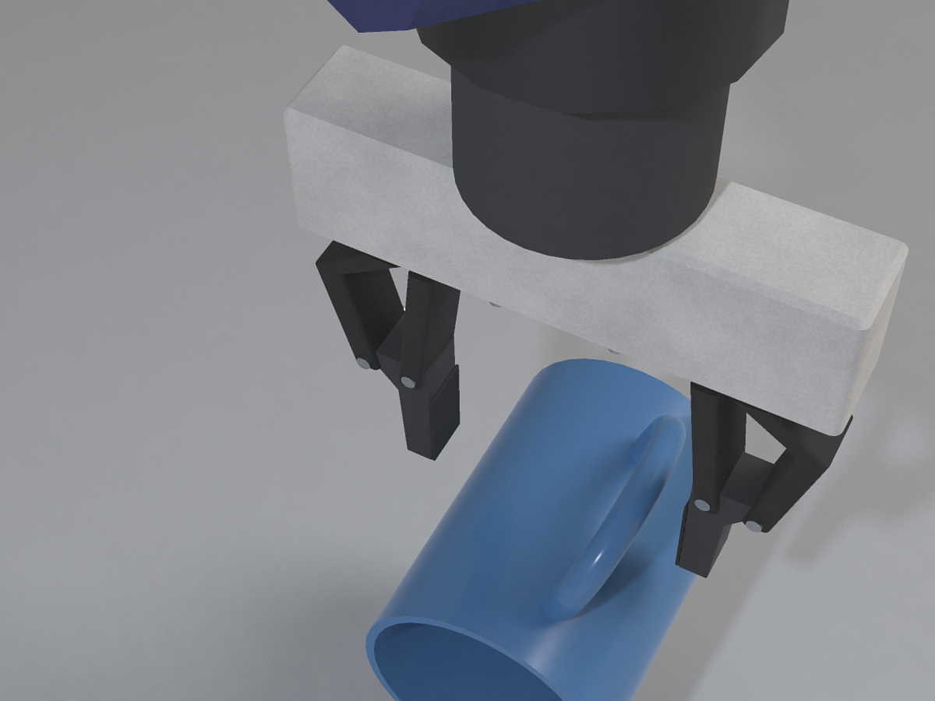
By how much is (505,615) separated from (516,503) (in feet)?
0.132

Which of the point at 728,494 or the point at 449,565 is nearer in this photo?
the point at 728,494

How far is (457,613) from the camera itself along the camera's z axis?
0.493 m

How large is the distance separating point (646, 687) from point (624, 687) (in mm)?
109

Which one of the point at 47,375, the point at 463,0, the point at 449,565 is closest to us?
the point at 463,0

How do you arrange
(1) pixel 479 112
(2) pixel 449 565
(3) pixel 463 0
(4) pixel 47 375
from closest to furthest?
(3) pixel 463 0 < (1) pixel 479 112 < (2) pixel 449 565 < (4) pixel 47 375

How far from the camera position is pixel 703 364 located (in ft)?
1.367

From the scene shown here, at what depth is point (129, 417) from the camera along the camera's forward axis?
0.736 m

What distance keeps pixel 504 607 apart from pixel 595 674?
3.3cm

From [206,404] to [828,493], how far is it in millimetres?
268

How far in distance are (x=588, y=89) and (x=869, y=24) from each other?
74.4 cm

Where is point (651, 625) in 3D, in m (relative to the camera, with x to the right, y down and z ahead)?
(0.056, 0.084, 0.518)

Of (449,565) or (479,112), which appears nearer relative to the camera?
(479,112)

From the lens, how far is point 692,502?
473 mm

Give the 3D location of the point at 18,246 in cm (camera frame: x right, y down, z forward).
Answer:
(-22.2, -5.1, 84.2)

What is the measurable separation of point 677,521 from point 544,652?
0.068 m

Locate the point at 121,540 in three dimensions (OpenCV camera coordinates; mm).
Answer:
(-137, 75, 675)

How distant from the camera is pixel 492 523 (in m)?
0.515

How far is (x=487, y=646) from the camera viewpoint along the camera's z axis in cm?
56.8

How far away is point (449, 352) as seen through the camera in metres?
0.502

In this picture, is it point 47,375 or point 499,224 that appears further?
point 47,375

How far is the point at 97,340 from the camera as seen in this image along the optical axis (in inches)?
30.70

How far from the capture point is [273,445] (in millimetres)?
721
